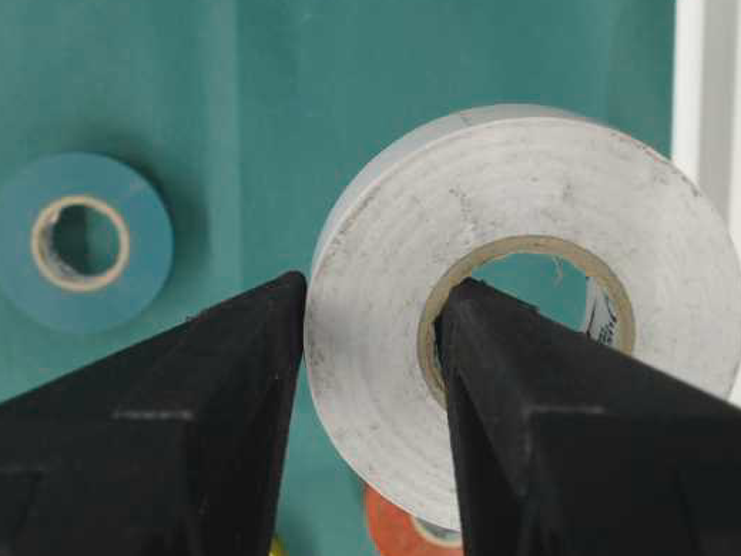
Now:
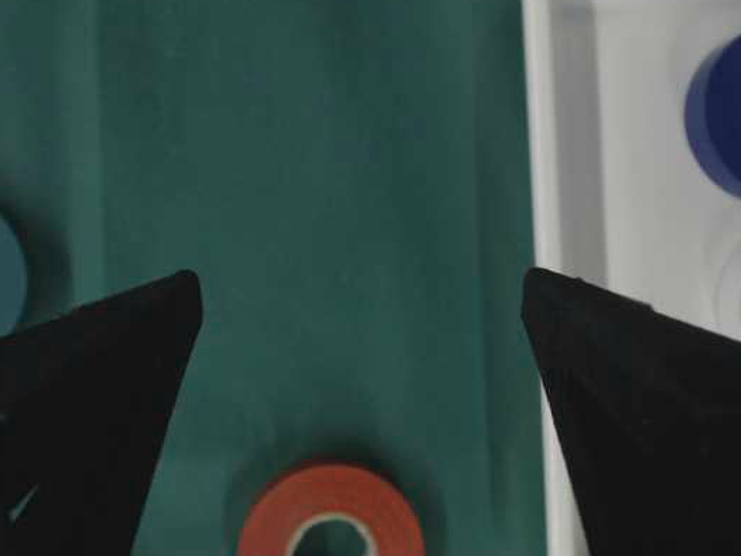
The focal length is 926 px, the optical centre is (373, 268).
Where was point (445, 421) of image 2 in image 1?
hidden
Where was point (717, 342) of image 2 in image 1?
on the gripper
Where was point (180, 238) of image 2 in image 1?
[315, 200]
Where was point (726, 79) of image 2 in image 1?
out of view
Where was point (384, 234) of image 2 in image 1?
hidden
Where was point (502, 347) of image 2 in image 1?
hidden
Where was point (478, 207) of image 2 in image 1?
hidden
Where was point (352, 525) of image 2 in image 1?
hidden
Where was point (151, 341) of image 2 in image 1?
on the gripper
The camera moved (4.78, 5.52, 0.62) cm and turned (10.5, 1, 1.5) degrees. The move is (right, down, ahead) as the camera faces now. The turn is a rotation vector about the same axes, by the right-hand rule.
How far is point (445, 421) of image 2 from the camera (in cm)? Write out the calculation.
Match in image 1: hidden, so can't triangulate
Depth by eye ≈ 39.1 cm
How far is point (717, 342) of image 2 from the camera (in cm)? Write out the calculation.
Match in image 1: it moves with the camera, so can't triangulate
Depth by eye ≈ 11.1 cm
